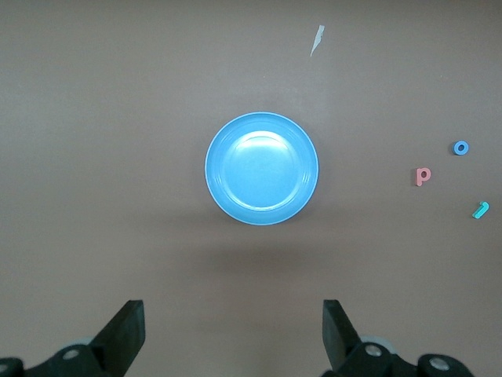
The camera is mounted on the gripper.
1. Forward distance along the gripper's axis, fingertips to the blue plate at (x=262, y=166) in meters?
0.389 m
2. How far must I translate sideways so my jaws align with the blue plate at (x=262, y=166) in meters?
right by 0.026 m
